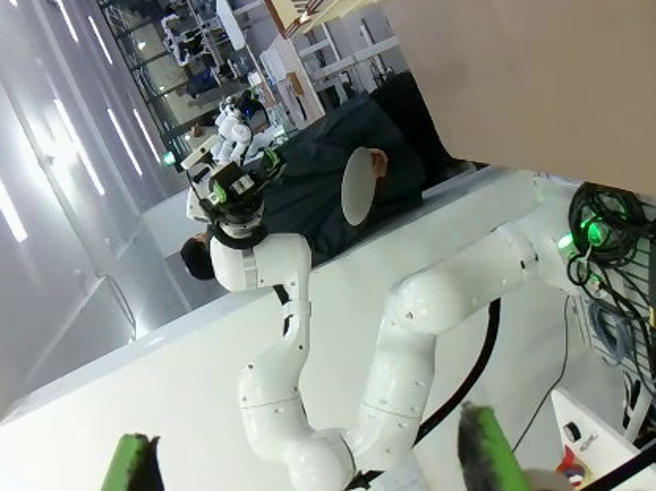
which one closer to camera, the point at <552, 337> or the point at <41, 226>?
the point at <552, 337>
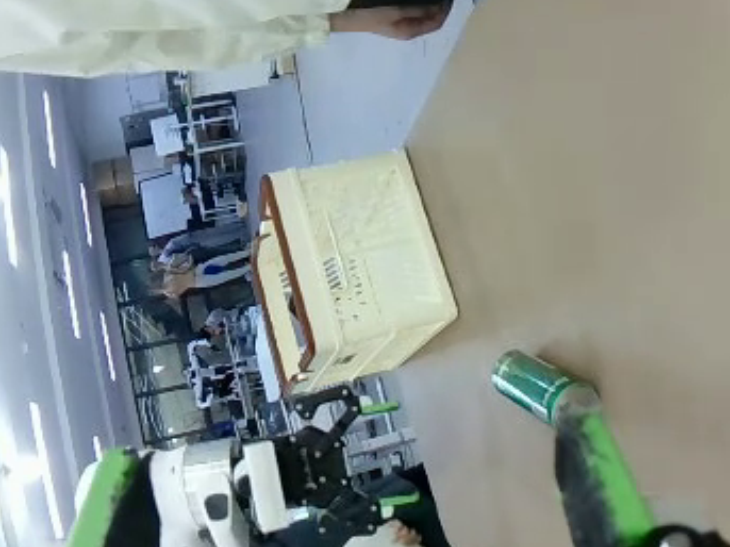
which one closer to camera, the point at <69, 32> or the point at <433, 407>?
the point at <69, 32>
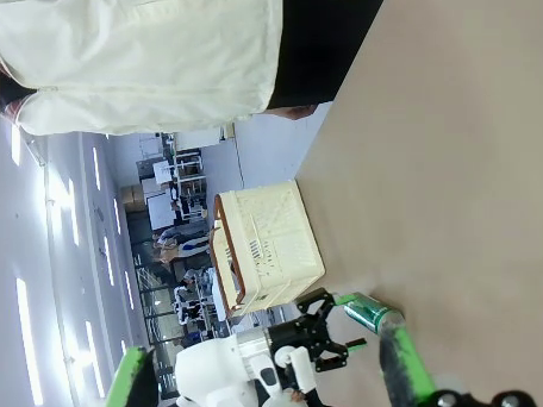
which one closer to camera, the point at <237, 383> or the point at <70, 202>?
the point at <237, 383>
